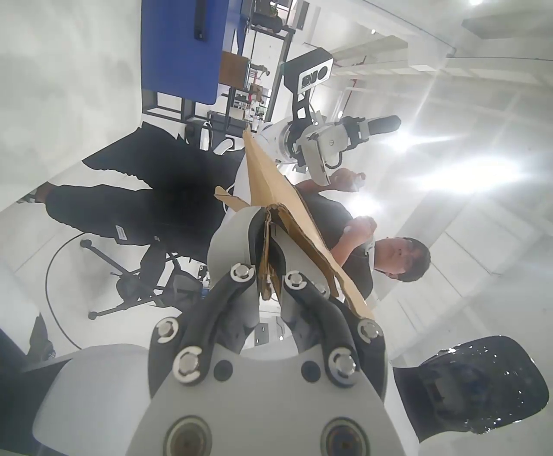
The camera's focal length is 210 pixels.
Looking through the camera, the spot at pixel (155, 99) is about 1.740 meters away.
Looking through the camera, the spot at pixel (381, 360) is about 0.064 meters away.
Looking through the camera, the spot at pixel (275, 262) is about 0.113 meters away.
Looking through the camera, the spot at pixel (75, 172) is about 1.047 meters away.
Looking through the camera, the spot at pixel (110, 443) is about 0.246 meters away.
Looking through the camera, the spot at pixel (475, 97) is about 4.147 meters away.
